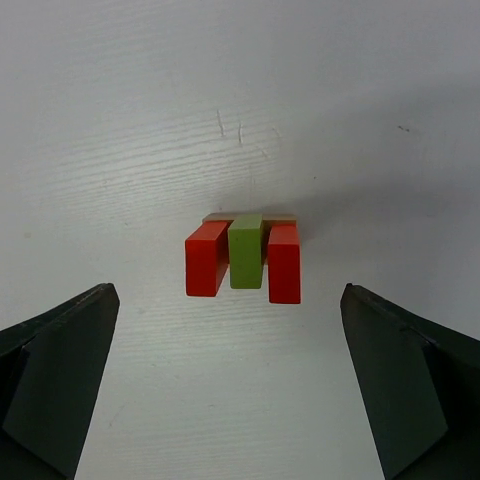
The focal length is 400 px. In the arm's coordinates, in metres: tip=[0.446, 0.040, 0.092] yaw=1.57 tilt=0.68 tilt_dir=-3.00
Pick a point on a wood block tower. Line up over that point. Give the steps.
Wood block tower: at (244, 258)
Going straight down, the gripper lands at: (233, 278)
Offset right in the image ≈ 0.005 m
Offset up in the image ≈ 0.009 m
Image right, in the arm's axes = (cos(yaw), sin(yaw)) = (cos(1.57), sin(1.57)) = (0.001, 1.000)
Image up, in the arm's axes = (-sin(yaw), cos(yaw)) = (-1.000, 0.001)
Move = offset right × image right + offset up × image up = 0.005 × (0.001, 1.000) + 0.009 × (-1.000, 0.001) = (-0.009, 0.005) m
New position = tip + move = (0.446, 0.040) + (-0.009, 0.005) = (0.437, 0.045) m
Distance to move = √((-0.009)² + 0.005²) = 0.010 m
Lined up before the move (within 0.02 m)? 0.010 < 0.02, so yes
